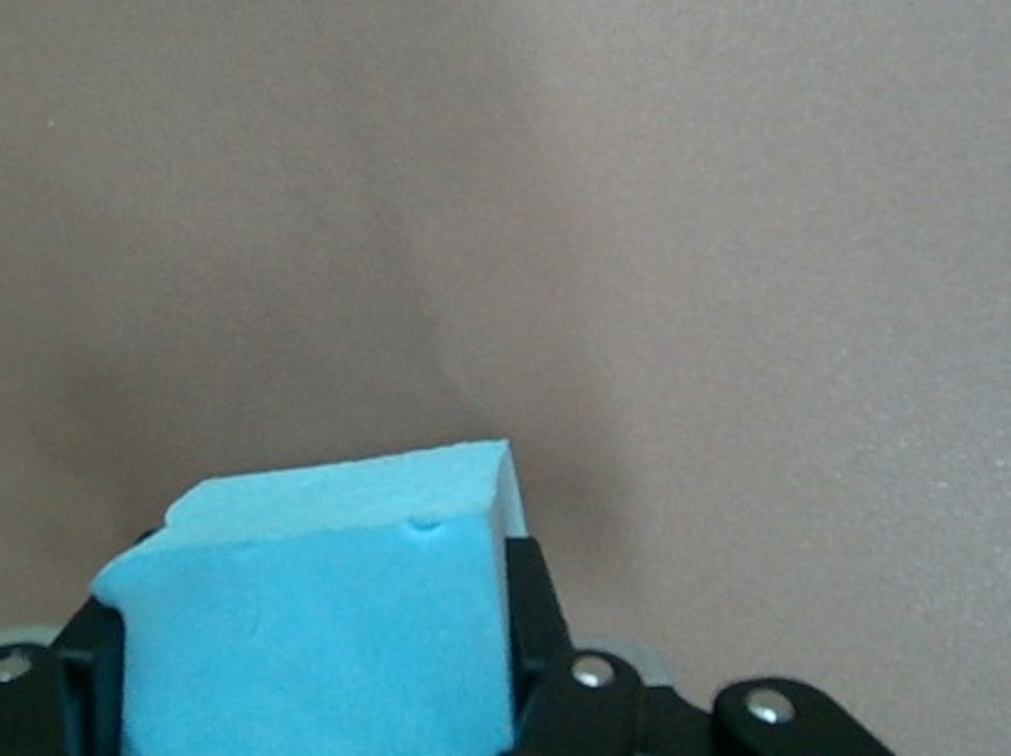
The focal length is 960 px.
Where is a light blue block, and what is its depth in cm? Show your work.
Pixel: (317, 611)
Opposite edges: (127, 638), (507, 638)
Apparent size = 507 - 127 = 380 px
True size ≈ 4.9 cm
Depth = focal length × true size / apparent size = 960 × 4.9 / 380 = 12.4 cm
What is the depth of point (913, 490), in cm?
16.2
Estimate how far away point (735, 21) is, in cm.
17.1
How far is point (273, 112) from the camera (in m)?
0.19
